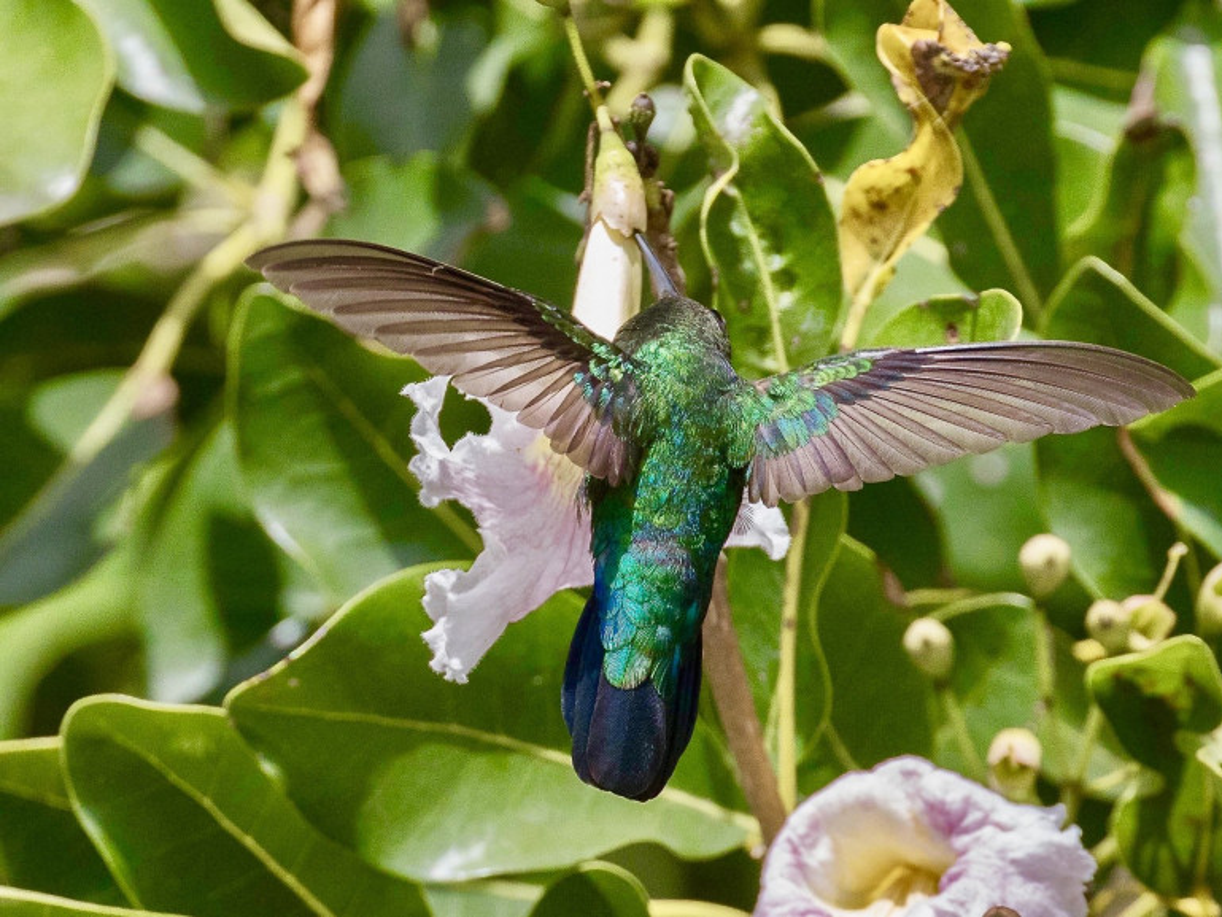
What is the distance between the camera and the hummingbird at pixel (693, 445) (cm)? The hummingbird at pixel (693, 445) lies at roughly 30.8 cm from the camera.
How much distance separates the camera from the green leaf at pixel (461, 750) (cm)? Seen from the camera, the green leaf at pixel (461, 750) lies at a depth of 34.3 cm.
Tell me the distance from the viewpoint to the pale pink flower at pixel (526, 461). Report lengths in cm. The range from the camera to the pale pink flower at pixel (526, 461) is 30.8 cm.
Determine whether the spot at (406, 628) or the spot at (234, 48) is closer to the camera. Depth-wise, of the spot at (406, 628) and the spot at (234, 48), the nearer is the spot at (406, 628).
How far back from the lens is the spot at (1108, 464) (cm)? The range from the camera to the spot at (1108, 464) is 35.9 cm.
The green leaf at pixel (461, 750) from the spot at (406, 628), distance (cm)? Taking depth into account, the green leaf at pixel (461, 750) and the spot at (406, 628) are 2.2 cm apart.
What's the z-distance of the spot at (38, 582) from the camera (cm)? The spot at (38, 582) sits 41.8 cm from the camera.
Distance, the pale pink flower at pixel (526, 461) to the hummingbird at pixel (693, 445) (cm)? Straight-line distance, the pale pink flower at pixel (526, 461) to the hummingbird at pixel (693, 445): 2.1 cm.
